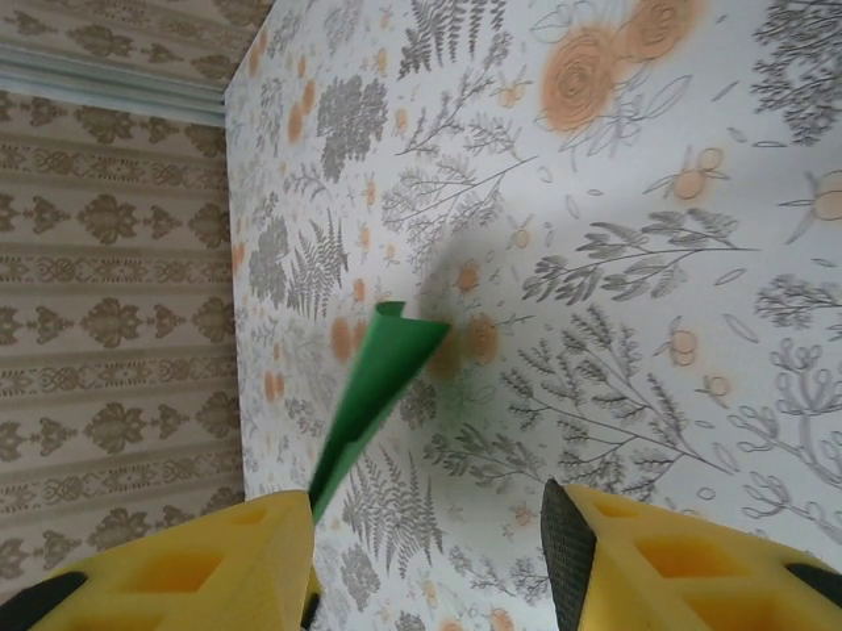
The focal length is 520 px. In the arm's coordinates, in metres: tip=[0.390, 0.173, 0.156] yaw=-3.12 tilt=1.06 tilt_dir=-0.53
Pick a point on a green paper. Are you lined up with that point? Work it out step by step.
Green paper: pixel (399, 345)
Where the gripper would land if lowered straight down: (779, 421)
Gap right in the picture ≈ -0.159 m
Gap up in the picture ≈ 0.026 m
Picture right, in the arm's axes = (cos(yaw), sin(yaw)) = (cos(-3.12), sin(-3.12)) = (-1.000, -0.022)
Picture up, in the arm's axes = (-sin(yaw), cos(yaw)) = (0.022, -1.000)
Move = gap right × picture right + gap up × picture up = -0.159 × (-1.000, -0.022) + 0.026 × (0.022, -1.000) = (0.160, -0.023) m
New position = tip + move = (0.390, 0.173) + (0.160, -0.023) = (0.550, 0.150) m
Length of the move = √(0.160² + (-0.023)²) = 0.162 m
Lined up (within 0.02 m)? 0.162 ≥ 0.02, so no
